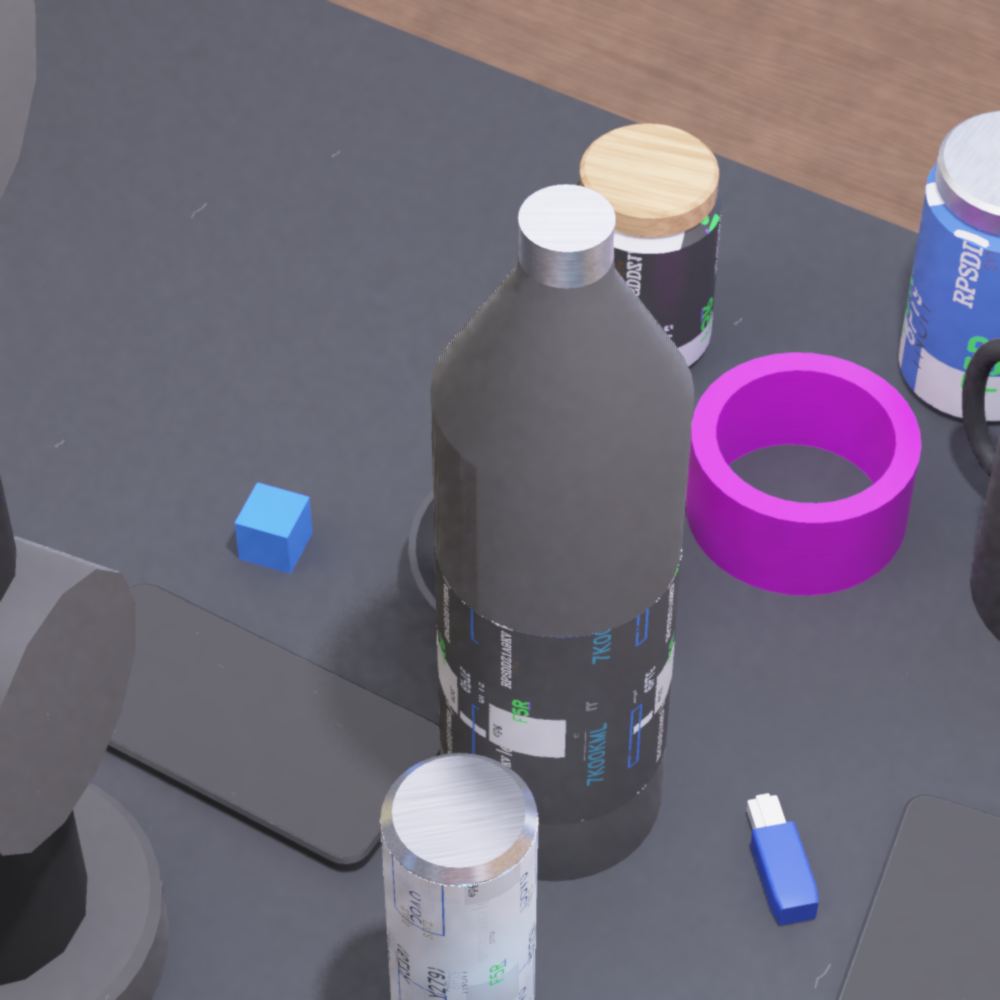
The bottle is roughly 8.6 centimeters across.
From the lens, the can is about 88.3 centimeters away.
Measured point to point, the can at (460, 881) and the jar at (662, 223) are 36.0 centimeters apart.
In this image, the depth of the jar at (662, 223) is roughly 113.5 centimeters.
